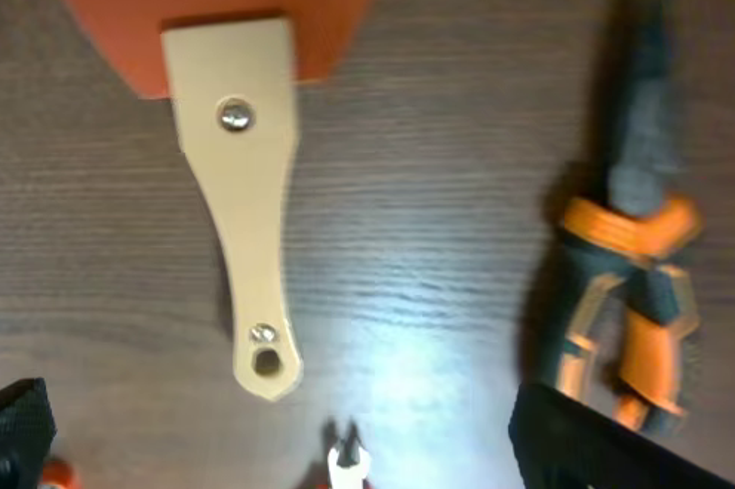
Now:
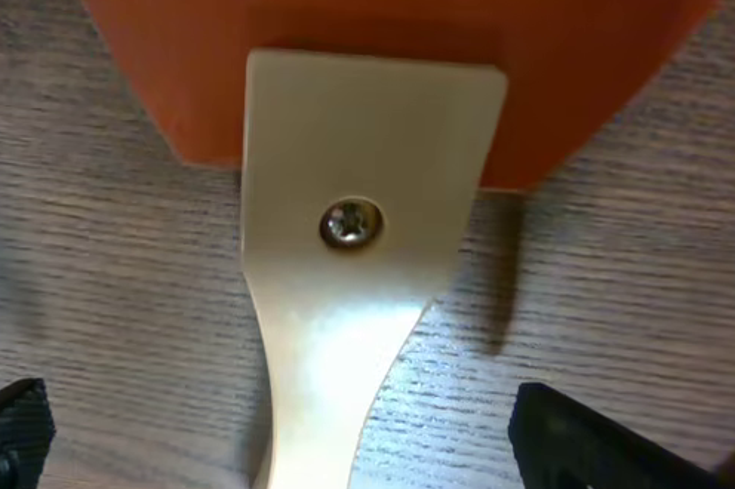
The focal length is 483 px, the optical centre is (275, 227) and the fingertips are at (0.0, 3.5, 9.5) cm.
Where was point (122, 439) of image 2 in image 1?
[140, 315]
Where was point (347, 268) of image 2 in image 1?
[242, 143]
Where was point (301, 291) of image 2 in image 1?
[219, 158]
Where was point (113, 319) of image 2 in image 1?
[121, 221]
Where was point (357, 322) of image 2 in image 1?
[254, 172]
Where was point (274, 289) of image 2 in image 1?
[206, 165]
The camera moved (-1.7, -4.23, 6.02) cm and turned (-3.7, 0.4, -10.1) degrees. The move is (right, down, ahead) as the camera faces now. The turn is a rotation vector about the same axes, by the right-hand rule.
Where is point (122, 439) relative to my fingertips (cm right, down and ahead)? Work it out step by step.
Match in image 1: (140, 315)
Lens distortion: small
Without the rotation = (140, 315) rotated by (3.7, -0.4, 10.1) degrees = (127, 258)
Disparity in y = 258 - 439 = -181 px
Pixels from centre = 258 - 227 = 31 px
Depth = (focal length * move down - pixels from centre * move ahead) / disparity = (483 * (-4.23) - 31 * 6.02) / (-181) = (-2043.09 - 186.62) / (-181) = -2229.71 / (-181) = 12.3 cm
Right of the camera = (x - centre x) * depth / focal length = (122 - 275) * 12.3 / 483 = -3.9 cm
Down from the camera = (y - centre y) * depth / focal length = (439 - 227) * 12.3 / 483 = 5.4 cm
From the fingertips = (right, down, depth) - fingertips = (-3.9, 5.4, 12.3) - (0.0, 3.5, 9.5) = (-3.9, 1.9, 2.8) cm
Is that point where the fingertips would close? no
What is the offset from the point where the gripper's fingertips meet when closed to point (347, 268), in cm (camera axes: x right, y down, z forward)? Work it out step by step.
Match in image 1: (242, 143)
Lens distortion: small
Without the rotation = (242, 143) rotated by (3.7, -0.4, 10.1) degrees = (256, 106)
Disparity in y = 106 - 268 = -162 px
Pixels from centre = 106 - 227 = -121 px
Depth = (focal length * move down - pixels from centre * move ahead) / disparity = (483 * (-4.23) - (-121) * 6.02) / (-162) = (-2043.09 - (-728.42)) / (-162) = -1314.67 / (-162) = 8.1 cm
Right of the camera = (x - centre x) * depth / focal length = (347 - 275) * 8.1 / 483 = 1.2 cm
Down from the camera = (y - centre y) * depth / focal length = (268 - 227) * 8.1 / 483 = 0.7 cm
From the fingertips = (right, down, depth) - fingertips = (1.2, 0.7, 8.1) - (0.0, 3.5, 9.5) = (1.2, -2.8, -1.4) cm
Is that point where the fingertips would close? no
